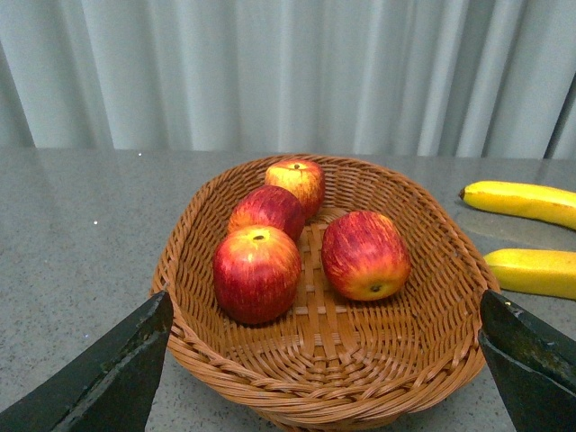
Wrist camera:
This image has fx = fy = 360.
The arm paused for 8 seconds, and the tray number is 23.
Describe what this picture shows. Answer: A brown wicker basket with red and yellow fruit sits on a speckled grey surface, with two yellow banana-like objects to its right and gripper fingers at the lower edges.
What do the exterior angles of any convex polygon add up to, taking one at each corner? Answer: They add up to 360 degrees.
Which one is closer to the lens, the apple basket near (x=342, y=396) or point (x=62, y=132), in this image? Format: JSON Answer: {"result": "apple basket near (x=342, y=396)"}
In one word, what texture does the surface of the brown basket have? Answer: Woven
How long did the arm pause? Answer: 8 seconds
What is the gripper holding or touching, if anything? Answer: Nothing that can be seen
